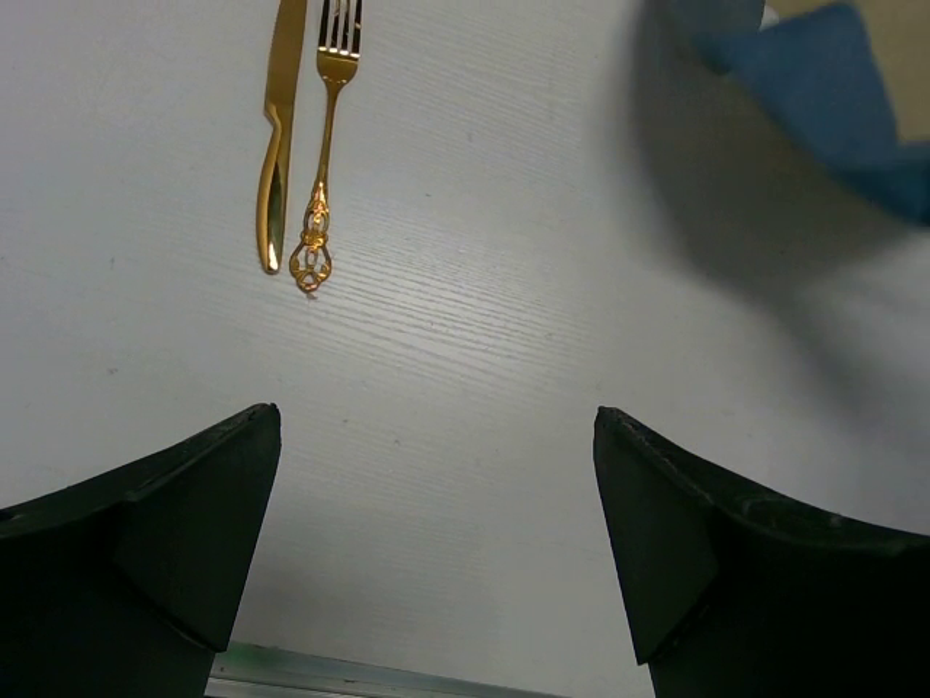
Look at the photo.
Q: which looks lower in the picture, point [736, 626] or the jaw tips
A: Point [736, 626].
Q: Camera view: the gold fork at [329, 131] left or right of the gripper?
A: Left.
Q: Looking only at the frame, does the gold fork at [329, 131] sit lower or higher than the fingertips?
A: Higher.
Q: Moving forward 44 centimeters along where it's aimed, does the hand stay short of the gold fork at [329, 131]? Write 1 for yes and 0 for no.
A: 0
